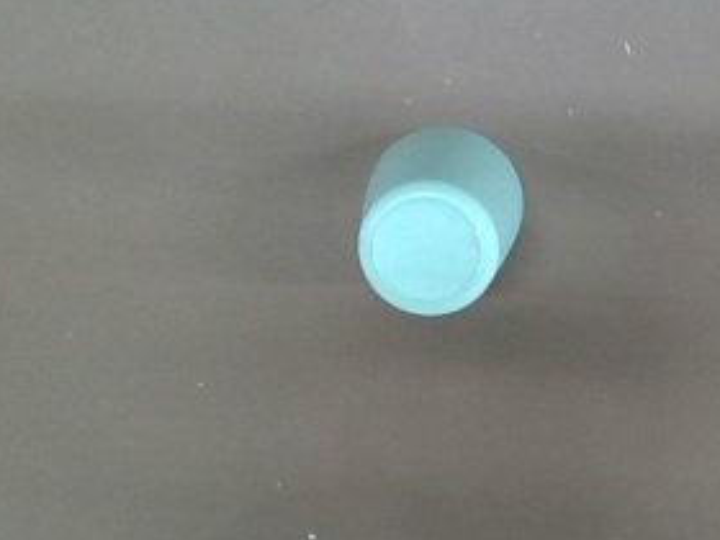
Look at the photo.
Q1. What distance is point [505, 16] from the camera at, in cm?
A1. 44.7 cm.

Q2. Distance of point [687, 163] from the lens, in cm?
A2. 45.2 cm.

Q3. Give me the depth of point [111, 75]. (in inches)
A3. 19.1 in.

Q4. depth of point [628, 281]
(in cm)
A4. 47.4 cm.

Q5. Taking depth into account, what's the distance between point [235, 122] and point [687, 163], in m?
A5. 0.215 m.

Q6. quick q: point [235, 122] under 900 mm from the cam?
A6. Yes.

